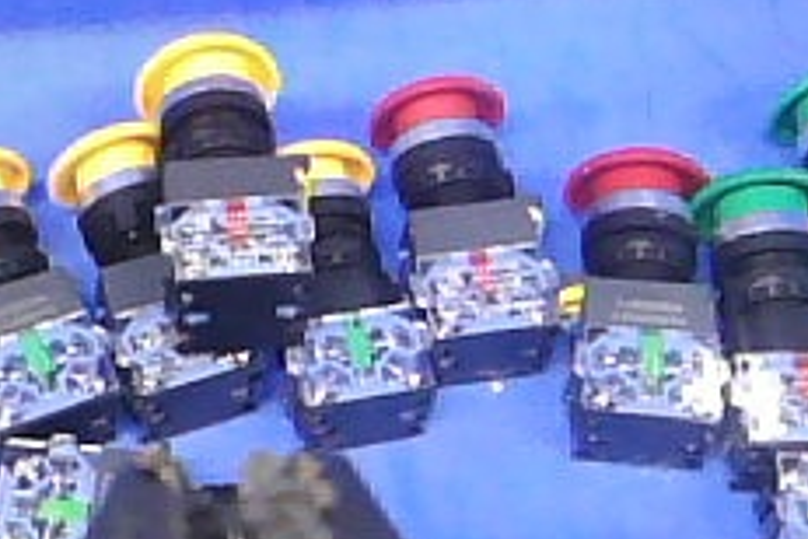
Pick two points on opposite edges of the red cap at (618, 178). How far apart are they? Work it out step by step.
True size ≈ 3.4 cm
Edges: (566, 187), (700, 165)
Apparent size = √((700 − 566)² + (187 − 165)²) = 136 px
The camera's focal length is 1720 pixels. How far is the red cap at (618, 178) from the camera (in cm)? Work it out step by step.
Distance from the camera = focal length × true size ÷ apparent size = 1720 × 3.4 ÷ 136 = 43.0 cm
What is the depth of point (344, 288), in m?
0.423
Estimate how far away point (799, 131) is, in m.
0.467
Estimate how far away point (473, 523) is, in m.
0.421
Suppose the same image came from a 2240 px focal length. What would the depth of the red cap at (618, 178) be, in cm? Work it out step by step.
Distance from the camera = focal length × true size ÷ apparent size = 2240 × 3.4 ÷ 136 = 56.0 cm
